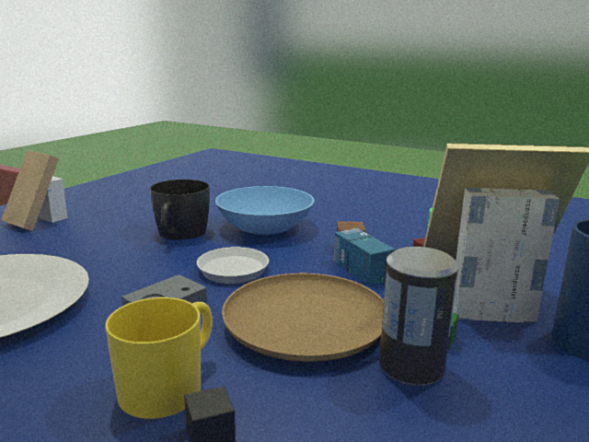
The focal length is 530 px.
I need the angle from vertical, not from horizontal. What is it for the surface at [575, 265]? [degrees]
0
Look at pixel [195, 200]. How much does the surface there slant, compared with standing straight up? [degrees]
2
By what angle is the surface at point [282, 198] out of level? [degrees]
58
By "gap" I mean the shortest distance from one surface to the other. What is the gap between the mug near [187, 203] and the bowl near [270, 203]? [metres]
0.010
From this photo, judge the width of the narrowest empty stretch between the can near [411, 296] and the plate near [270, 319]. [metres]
0.008
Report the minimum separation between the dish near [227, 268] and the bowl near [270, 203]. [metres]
0.060
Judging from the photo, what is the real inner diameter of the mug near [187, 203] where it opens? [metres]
0.095
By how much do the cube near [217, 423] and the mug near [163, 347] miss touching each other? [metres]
0.020
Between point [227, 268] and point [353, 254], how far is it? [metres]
0.180
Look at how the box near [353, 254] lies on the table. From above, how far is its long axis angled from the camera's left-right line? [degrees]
63
